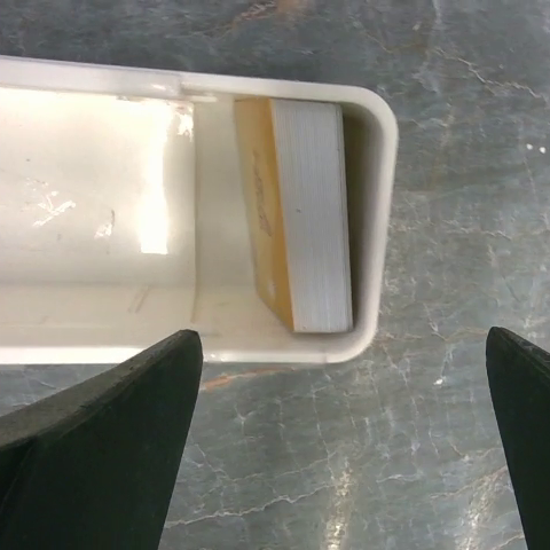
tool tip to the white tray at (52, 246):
140 millimetres
